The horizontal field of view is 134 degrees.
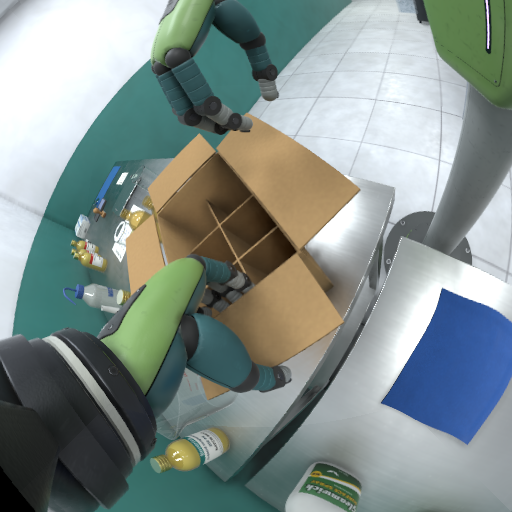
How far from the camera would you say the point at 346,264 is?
0.31m

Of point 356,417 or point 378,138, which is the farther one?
point 378,138

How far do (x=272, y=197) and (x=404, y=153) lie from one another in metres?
1.53

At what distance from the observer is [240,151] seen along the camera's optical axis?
0.26m

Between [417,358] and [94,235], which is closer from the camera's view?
[417,358]

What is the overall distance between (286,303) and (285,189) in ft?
0.34

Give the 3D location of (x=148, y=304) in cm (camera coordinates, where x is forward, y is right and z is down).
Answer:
(8.5, -4.6, 2.1)

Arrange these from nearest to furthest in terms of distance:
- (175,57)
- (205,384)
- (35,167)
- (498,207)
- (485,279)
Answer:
(175,57), (205,384), (485,279), (498,207), (35,167)

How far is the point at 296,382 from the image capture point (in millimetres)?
292

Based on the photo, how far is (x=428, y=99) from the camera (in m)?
1.11

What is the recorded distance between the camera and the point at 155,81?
52.14 inches

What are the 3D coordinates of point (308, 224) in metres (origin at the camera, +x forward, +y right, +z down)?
(0.177, 0.044, -0.026)

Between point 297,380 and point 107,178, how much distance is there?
170.6 centimetres

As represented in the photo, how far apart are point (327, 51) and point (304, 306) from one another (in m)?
3.56

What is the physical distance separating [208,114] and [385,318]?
34.0cm

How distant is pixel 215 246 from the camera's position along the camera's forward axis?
1.135ft

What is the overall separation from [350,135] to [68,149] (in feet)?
7.16

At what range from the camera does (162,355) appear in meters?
0.07

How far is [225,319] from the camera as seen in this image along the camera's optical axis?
0.640ft

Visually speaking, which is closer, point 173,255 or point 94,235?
point 173,255

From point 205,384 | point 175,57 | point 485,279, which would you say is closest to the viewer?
point 175,57

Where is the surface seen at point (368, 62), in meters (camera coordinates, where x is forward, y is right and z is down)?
(1.559, 1.292, -2.223)

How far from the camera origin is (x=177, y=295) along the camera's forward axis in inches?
3.84
